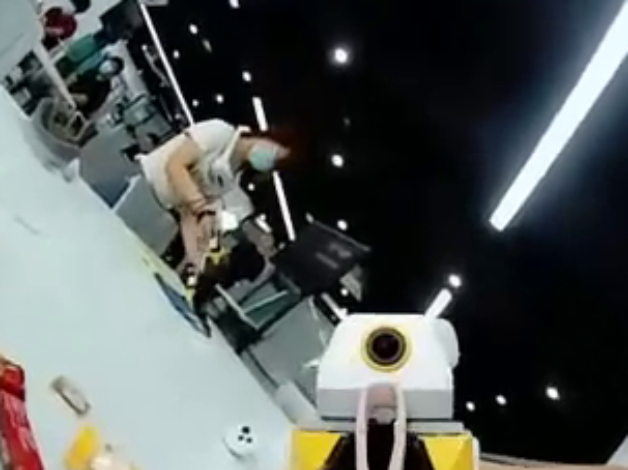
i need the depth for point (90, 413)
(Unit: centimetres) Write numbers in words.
thirty-five centimetres
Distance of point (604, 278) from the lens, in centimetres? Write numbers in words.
two hundred seventy-five centimetres
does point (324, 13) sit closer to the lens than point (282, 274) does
no
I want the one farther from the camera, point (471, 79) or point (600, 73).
point (471, 79)
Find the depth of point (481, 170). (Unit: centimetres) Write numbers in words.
three hundred twenty-nine centimetres
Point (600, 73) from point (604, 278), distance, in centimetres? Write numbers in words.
one hundred eighty-three centimetres
